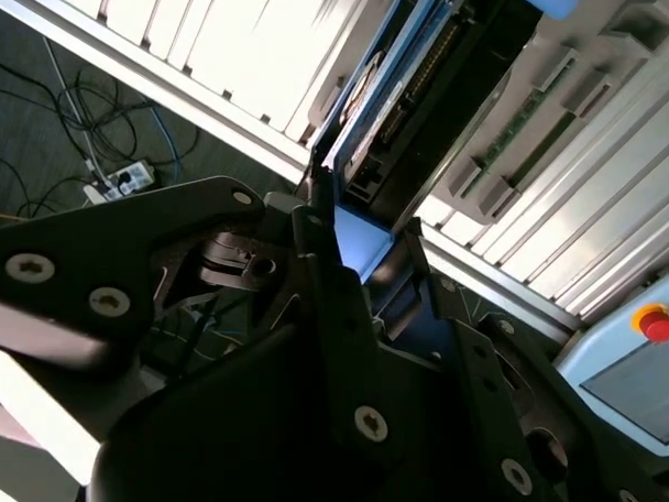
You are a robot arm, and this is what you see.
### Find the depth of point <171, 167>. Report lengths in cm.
130.1

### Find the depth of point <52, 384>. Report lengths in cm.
6.2

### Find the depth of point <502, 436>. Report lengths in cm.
7.6

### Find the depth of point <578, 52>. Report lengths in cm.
34.7

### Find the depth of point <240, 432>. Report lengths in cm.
6.3

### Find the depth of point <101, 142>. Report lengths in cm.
127.2

